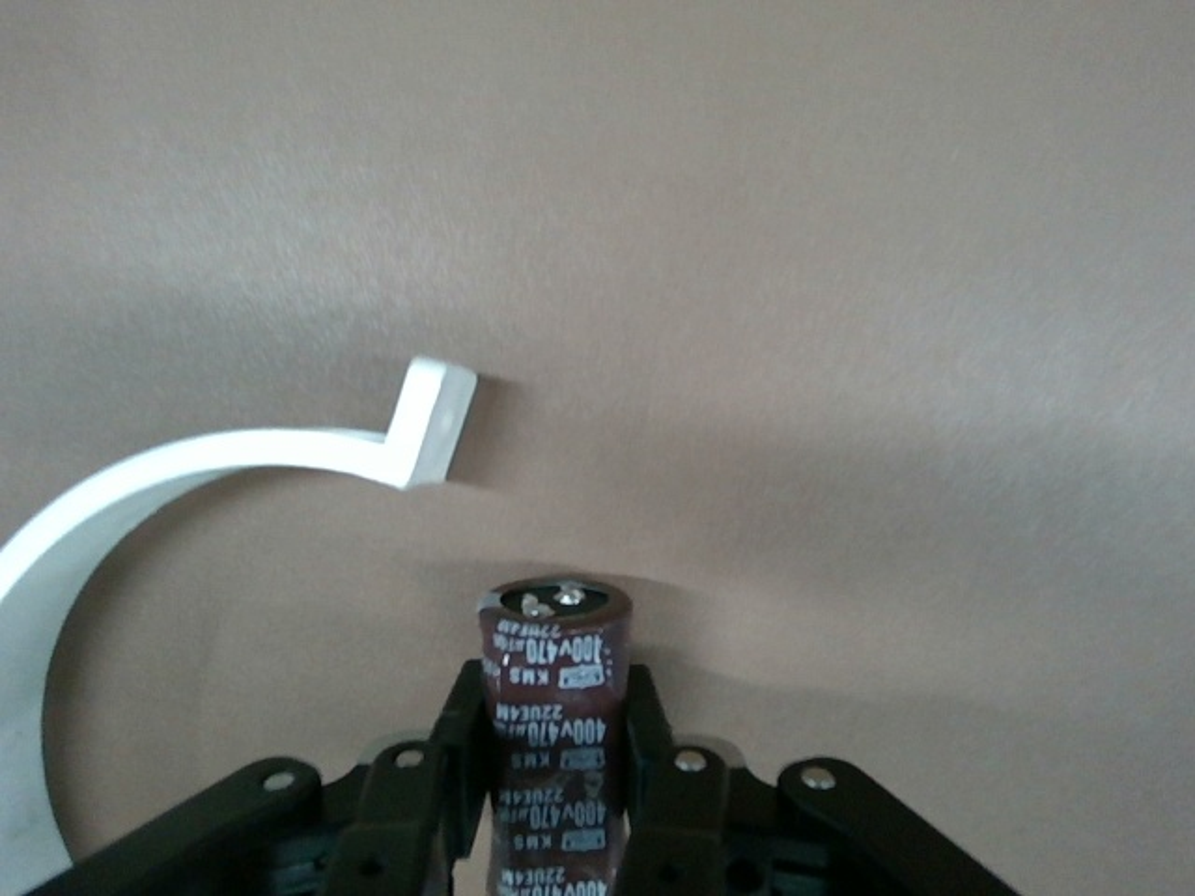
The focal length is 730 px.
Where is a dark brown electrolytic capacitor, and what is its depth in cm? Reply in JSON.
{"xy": [557, 663], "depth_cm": 12.7}
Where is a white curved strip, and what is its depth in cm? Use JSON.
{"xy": [224, 456], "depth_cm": 13.9}
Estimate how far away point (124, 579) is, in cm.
17.0
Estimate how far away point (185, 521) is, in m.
0.17
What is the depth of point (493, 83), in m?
0.15
